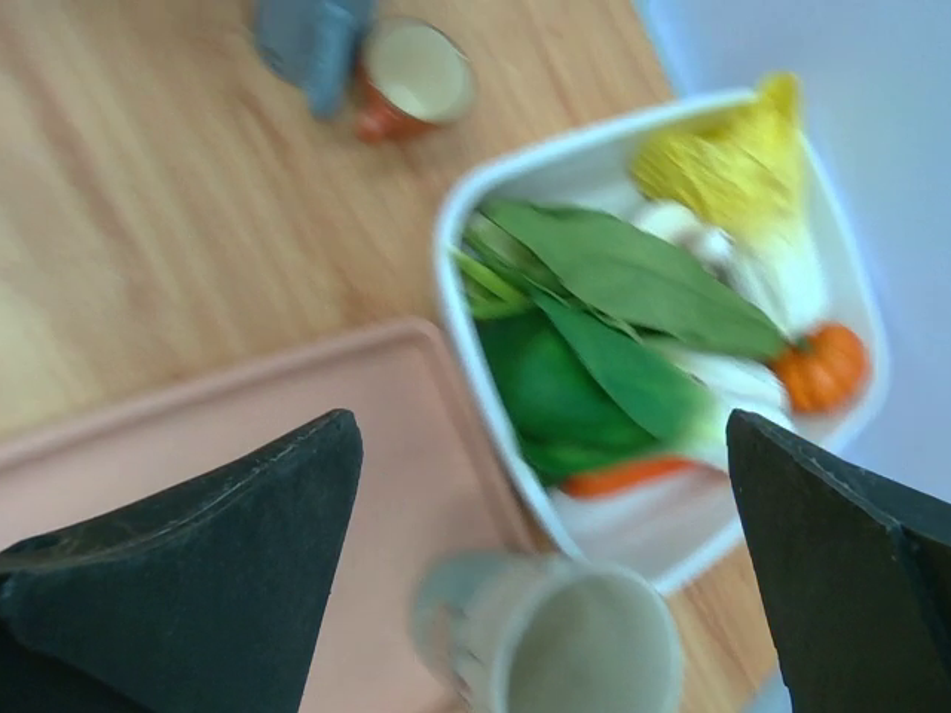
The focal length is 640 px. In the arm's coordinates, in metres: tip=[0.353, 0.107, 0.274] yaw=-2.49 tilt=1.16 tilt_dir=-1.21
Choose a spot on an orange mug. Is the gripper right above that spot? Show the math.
Orange mug: at (415, 73)
Spot straight below the gripper: (299, 458)
Gap right in the image ≈ 0.037 m
Gap up in the image ≈ 0.221 m
Image right, in the arm's axes = (cos(yaw), sin(yaw)) = (cos(-2.49), sin(-2.49)) = (-0.795, -0.606)
Image up, in the arm's axes = (-sin(yaw), cos(yaw)) = (0.606, -0.795)
Move = gap right × image right + gap up × image up = 0.037 × (-0.795, -0.606) + 0.221 × (0.606, -0.795) = (0.105, -0.198) m
Target = tip + move = (0.353, 0.107) + (0.105, -0.198) = (0.458, -0.091) m
Length of the move = √(0.105² + (-0.198)²) = 0.224 m
Lined up (within 0.02 m)? 0.224 ≥ 0.02, so no
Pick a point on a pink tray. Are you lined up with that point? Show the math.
Pink tray: at (26, 486)
Spot straight below the gripper: (299, 458)
Gap right in the image ≈ -0.120 m
Gap up in the image ≈ -0.015 m
Image right, in the arm's axes = (cos(yaw), sin(yaw)) = (cos(-2.49), sin(-2.49)) = (-0.795, -0.606)
Image up, in the arm's axes = (-sin(yaw), cos(yaw)) = (0.606, -0.795)
Move = gap right × image right + gap up × image up = -0.120 × (-0.795, -0.606) + (-0.015) × (0.606, -0.795) = (0.086, 0.085) m
Target = tip + move = (0.353, 0.107) + (0.086, 0.085) = (0.439, 0.192) m
Length of the move = √(0.086² + 0.085²) = 0.121 m
Lined up (within 0.02 m)? 0.121 ≥ 0.02, so no
